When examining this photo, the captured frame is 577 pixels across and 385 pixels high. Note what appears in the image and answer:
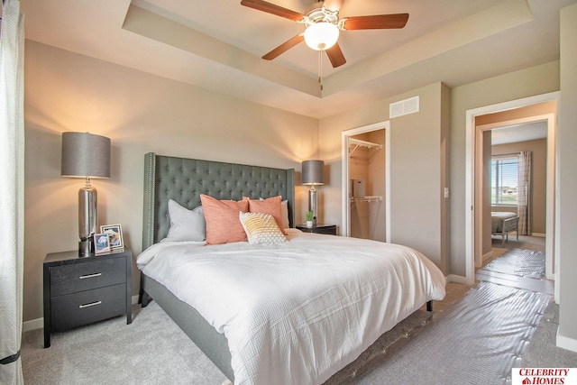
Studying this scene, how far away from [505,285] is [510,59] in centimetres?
263

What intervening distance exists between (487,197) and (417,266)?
369 centimetres

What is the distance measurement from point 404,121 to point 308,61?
1524mm

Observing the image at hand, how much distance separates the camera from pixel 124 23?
2.17 metres

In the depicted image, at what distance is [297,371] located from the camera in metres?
1.21

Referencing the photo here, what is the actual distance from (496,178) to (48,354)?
1035cm

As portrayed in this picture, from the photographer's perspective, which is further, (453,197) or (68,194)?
(453,197)

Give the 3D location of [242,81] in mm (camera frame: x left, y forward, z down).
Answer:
(554, 3150, -1350)

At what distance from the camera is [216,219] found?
105 inches

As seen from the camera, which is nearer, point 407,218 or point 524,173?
point 407,218

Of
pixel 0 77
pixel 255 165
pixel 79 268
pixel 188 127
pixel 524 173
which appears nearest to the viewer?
pixel 0 77

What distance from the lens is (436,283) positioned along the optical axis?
2.22 metres

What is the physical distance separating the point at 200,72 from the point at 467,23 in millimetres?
2691

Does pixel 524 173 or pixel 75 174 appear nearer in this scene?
pixel 75 174

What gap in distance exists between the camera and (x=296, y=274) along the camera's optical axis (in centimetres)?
151

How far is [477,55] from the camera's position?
2.58 meters

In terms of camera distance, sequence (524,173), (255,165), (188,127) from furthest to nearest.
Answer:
1. (524,173)
2. (255,165)
3. (188,127)

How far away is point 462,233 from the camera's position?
3385mm

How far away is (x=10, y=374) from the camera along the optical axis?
1.36 meters

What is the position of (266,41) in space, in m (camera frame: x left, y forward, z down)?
(0.23, 2.74, -1.60)

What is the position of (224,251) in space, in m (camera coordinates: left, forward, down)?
(0.54, 2.16, 0.49)

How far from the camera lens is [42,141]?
2338 mm

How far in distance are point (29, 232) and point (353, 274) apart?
9.04 ft
